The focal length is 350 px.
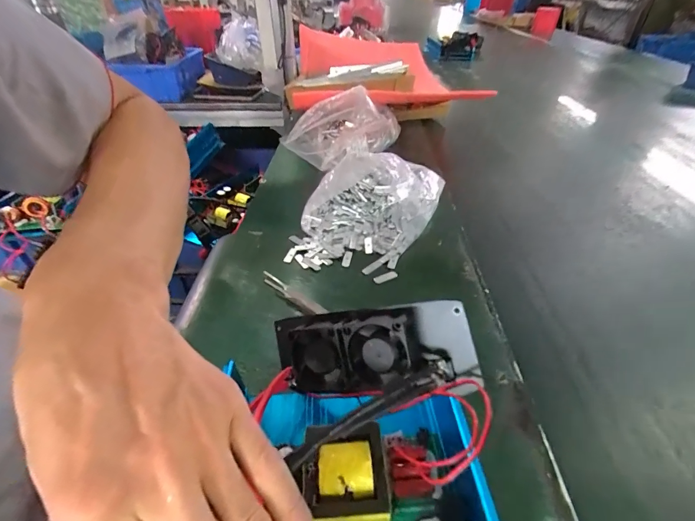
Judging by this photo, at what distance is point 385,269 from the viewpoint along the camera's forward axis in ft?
1.26

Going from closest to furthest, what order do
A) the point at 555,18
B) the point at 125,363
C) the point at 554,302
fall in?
the point at 125,363 → the point at 554,302 → the point at 555,18

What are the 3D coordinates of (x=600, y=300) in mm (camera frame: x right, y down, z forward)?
(829, 130, 1154)

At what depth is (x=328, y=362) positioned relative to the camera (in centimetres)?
22.4

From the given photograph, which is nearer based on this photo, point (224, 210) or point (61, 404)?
point (61, 404)

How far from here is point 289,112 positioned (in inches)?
36.84

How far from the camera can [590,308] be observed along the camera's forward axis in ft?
3.90

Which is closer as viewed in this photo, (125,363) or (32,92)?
(125,363)

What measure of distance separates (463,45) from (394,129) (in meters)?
0.97

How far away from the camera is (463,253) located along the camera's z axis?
401mm

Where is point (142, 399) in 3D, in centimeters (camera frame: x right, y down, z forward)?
(-7.8, 5.3, 13.5)

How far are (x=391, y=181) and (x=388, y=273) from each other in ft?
0.52

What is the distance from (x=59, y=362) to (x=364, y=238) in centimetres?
31.9

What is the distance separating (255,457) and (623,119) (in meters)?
1.24

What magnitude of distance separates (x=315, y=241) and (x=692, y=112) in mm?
1087

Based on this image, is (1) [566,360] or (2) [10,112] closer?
(2) [10,112]

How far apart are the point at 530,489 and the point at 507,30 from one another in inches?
96.65

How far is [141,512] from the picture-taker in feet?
0.39

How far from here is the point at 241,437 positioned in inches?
5.88

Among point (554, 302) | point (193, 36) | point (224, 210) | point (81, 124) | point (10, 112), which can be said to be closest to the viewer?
point (10, 112)

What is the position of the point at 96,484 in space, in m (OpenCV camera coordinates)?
(-0.082, 0.073, 0.116)

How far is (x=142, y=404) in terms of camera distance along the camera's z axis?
0.13 metres

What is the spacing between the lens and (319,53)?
1.00 meters
